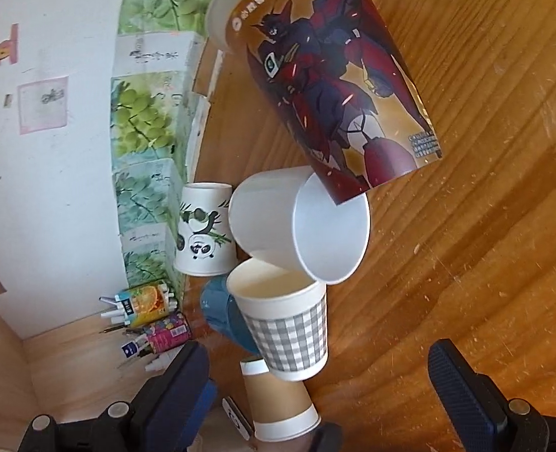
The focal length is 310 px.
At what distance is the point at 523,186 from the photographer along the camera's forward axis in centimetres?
10.2

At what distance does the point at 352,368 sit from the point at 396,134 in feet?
0.622

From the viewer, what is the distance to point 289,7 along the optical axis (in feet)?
0.335

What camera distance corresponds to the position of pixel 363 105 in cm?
10.5

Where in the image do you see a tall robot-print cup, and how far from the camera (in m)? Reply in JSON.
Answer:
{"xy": [330, 89], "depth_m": 0.107}

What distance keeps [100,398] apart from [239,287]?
0.602m

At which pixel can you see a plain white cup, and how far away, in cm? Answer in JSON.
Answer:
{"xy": [300, 225], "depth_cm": 15.3}

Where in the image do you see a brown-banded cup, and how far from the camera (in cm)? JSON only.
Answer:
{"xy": [277, 403], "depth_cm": 26.1}

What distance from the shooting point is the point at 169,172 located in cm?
49.4

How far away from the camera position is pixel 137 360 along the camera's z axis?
0.621m

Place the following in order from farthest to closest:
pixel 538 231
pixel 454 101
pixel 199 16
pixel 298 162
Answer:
pixel 199 16, pixel 298 162, pixel 454 101, pixel 538 231

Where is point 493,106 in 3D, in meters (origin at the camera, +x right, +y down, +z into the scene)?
(0.092, -0.057, 0.106)

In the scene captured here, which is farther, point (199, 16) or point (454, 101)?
point (199, 16)

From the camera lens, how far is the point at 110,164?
0.416m

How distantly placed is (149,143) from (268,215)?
0.347 metres

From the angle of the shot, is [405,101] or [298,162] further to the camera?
[298,162]

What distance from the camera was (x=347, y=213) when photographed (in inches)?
6.95

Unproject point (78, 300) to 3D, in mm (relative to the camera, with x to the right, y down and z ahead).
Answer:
(-462, 153, 589)

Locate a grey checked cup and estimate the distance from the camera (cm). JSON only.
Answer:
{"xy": [287, 326], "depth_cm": 19.0}

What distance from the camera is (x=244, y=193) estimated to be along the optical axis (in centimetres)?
19.9

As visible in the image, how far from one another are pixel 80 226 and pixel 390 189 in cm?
50.5
